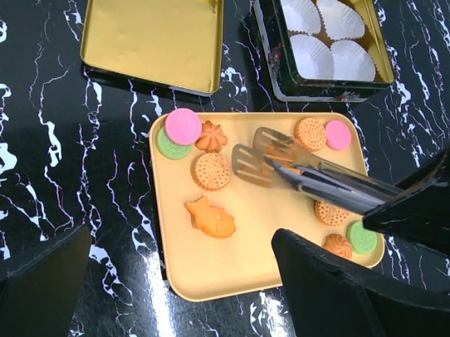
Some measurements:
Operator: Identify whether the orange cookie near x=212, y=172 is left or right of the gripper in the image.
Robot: right
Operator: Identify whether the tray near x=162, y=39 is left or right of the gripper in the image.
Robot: left
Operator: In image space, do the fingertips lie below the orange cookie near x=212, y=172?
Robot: yes
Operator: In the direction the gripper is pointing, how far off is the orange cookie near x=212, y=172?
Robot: 19.3 cm
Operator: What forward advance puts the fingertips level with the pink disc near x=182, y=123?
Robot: 23.1 cm
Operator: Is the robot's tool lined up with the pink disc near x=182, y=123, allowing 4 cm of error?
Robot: no
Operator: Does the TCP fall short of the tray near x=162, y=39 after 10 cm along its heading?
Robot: yes
